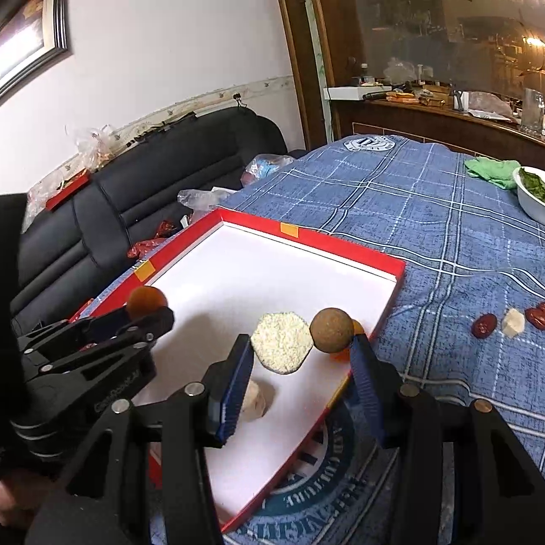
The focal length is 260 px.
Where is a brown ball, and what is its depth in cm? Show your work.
Position in the image: (331, 336)
Opposite edges: (321, 351), (341, 310)
Apparent span = sqrt((341 - 321)**2 + (351 - 310)**2) = 46 px
True span ~ 2.0 cm
Distance = focal length * true span / apparent span = 260 * 2.0 / 46 = 11.3 cm
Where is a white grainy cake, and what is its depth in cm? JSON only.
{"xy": [282, 342], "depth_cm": 11.3}
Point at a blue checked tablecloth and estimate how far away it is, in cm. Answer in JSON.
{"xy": [450, 218], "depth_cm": 30.5}
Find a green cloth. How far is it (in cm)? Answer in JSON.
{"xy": [488, 168], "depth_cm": 39.6}
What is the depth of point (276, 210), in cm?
38.1
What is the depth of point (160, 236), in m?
0.912
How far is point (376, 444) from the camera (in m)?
0.141
